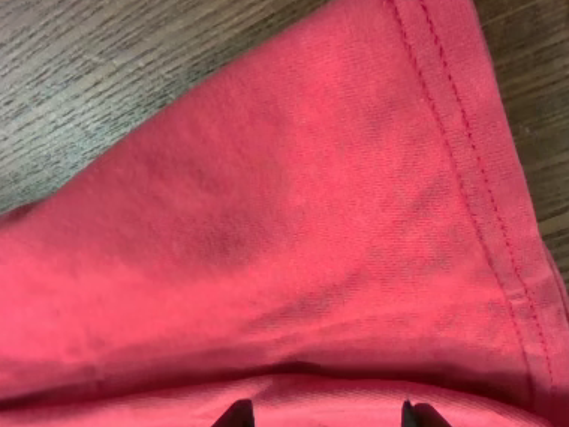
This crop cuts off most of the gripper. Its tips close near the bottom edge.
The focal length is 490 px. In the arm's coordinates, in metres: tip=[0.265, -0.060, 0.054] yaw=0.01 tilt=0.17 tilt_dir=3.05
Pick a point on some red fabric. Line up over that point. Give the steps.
Red fabric: at (286, 259)
Where the gripper would land: (373, 282)
Offset right in the image ~ -0.028 m
Offset up in the image ~ 0.005 m
Image right, in the arm's axes = (cos(yaw), sin(yaw)) = (cos(0.01), sin(0.01)) = (1.000, 0.010)
Image up, in the arm's axes = (-sin(yaw), cos(yaw)) = (-0.010, 1.000)
Move = offset right * image right + offset up * image up = -0.028 * (1.000, 0.010) + 0.005 * (-0.010, 1.000) = (-0.028, 0.005) m
Goal = tip + move = (0.265, -0.060) + (-0.028, 0.005) = (0.237, -0.055) m
Distance to move = sqrt((-0.028)**2 + 0.005**2) = 0.028 m
Lined up before the move (within 0.02 m)? 0.028 >= 0.02, so no
